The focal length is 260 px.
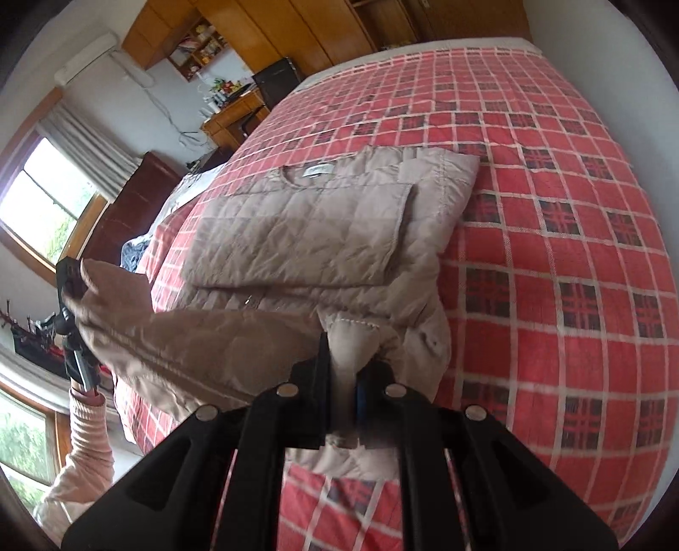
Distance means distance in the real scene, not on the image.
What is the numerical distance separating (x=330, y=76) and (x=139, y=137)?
2.464m

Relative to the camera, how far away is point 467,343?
0.649ft

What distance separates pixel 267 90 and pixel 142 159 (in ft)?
4.689

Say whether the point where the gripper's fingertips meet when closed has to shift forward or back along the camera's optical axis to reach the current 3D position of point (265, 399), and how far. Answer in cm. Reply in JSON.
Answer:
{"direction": "back", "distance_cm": 5.7}

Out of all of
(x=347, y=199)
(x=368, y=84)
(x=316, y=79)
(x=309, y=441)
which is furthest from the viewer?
(x=316, y=79)

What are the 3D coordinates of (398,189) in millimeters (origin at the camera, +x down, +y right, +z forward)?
(-95, 61, 264)

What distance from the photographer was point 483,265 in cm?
22.1

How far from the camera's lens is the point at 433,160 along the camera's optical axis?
0.843ft

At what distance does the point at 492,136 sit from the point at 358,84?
0.515 m

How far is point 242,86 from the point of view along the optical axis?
7.623ft

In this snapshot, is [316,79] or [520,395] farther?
[316,79]

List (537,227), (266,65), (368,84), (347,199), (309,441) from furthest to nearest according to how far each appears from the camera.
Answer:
(266,65)
(368,84)
(347,199)
(537,227)
(309,441)

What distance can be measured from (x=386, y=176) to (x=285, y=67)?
2.218 meters

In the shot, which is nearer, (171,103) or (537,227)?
(537,227)

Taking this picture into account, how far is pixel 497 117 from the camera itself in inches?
12.20

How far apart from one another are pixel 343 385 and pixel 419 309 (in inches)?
5.25

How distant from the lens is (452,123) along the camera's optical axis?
34.5 centimetres

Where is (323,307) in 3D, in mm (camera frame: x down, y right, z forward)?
(29, -17, 259)

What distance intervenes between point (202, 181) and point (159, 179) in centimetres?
71.9

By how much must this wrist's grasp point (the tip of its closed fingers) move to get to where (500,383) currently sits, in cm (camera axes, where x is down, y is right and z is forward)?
(4.7, 12.6, 4.0)

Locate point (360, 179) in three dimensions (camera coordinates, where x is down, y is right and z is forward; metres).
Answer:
(-0.123, 0.025, 0.308)

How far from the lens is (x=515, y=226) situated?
224 millimetres

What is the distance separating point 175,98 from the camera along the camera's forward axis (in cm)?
206.7

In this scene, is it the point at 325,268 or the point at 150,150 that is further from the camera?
the point at 150,150

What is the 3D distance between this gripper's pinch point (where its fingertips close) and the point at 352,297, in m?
0.117

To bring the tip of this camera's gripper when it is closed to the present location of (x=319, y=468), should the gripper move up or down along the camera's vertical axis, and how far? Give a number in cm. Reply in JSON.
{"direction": "down", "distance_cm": 9.8}

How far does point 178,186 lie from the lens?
2160 millimetres
